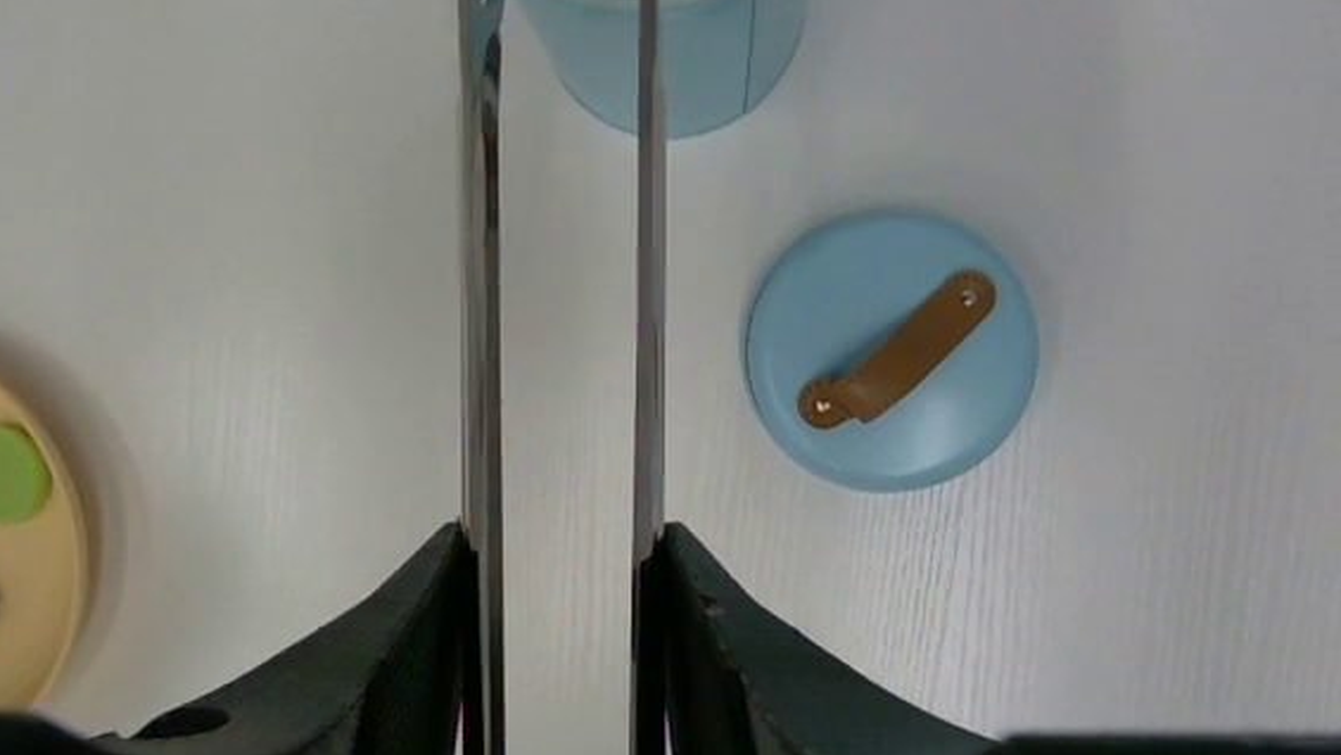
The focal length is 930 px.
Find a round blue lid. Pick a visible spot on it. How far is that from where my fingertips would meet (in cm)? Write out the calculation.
Where the fingertips would meet: at (560, 533), depth ~ 14.9 cm
Round blue lid: at (855, 278), depth ~ 35.0 cm
Ahead = object depth - fingertip depth = 35.0 - 14.9 = 20.1 cm
Right of the fingertips ~ 10.6 cm
Down from the fingertips ~ -6.8 cm
Distance = sqrt(ahead**2 + right**2 + down**2) = sqrt(20.1**2 + 10.6**2 + (-6.8)**2) = 23.7 cm
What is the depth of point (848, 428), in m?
0.351
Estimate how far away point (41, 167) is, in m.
0.419
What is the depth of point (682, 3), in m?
0.235
